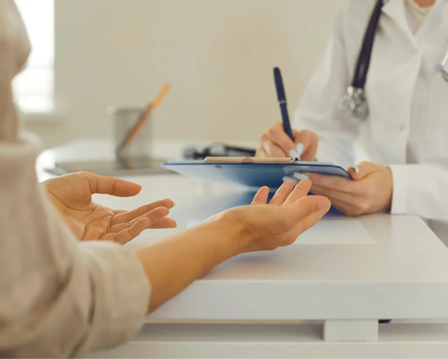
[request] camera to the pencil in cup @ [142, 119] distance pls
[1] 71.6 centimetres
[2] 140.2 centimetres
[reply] 2
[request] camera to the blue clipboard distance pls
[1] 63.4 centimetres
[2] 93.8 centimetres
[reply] 2
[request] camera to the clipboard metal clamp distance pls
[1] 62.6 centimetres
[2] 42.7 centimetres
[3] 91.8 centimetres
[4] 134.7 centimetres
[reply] 3
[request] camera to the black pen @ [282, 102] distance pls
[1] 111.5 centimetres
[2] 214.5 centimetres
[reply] 1
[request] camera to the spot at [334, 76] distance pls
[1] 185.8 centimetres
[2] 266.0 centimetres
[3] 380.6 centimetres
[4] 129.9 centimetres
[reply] 4
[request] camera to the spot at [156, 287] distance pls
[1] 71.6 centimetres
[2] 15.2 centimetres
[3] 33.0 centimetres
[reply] 1
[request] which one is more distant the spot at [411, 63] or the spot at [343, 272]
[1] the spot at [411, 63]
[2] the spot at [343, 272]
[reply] 1
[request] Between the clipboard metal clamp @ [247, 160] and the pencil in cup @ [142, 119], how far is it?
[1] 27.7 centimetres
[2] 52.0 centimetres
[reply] 2
